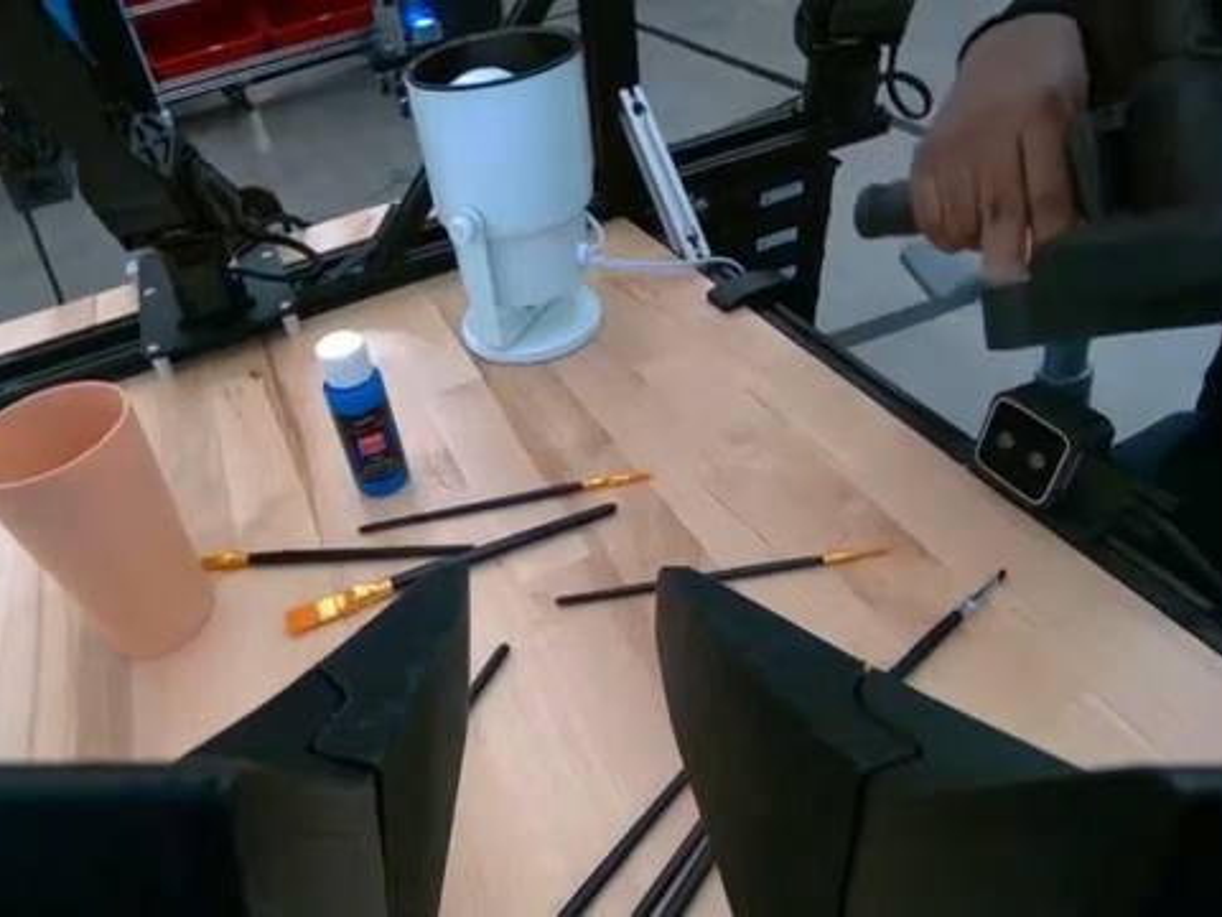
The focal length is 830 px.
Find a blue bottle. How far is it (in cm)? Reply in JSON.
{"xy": [352, 383], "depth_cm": 45.2}
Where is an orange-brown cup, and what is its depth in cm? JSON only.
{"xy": [36, 482], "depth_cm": 34.8}
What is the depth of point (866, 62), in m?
0.73
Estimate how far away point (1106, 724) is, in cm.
32.2
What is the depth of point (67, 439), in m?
0.41
